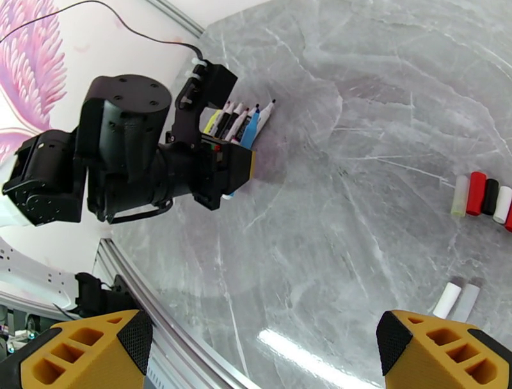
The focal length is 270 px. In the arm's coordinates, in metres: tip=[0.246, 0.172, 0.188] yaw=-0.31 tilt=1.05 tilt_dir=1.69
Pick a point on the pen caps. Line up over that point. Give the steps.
Pen caps: at (480, 196)
Where the gripper would land: (378, 310)
Offset right in the picture ≈ 0.120 m
Offset up in the picture ≈ 0.080 m
Picture right, in the arm's axes = (cos(yaw), sin(yaw)) = (cos(-0.31), sin(-0.31)) = (0.952, -0.305)
Picture up, in the arm's axes = (-sin(yaw), cos(yaw)) = (0.305, 0.952)
Move = offset right × picture right + offset up × picture up = 0.120 × (0.952, -0.305) + 0.080 × (0.305, 0.952) = (0.139, 0.040) m
New position = tip + move = (0.246, 0.172) + (0.139, 0.040) = (0.385, 0.212) m
Length of the move = √(0.139² + 0.040²) = 0.145 m
Lined up before moving (within 0.02 m)? 0.145 ≥ 0.02, so no
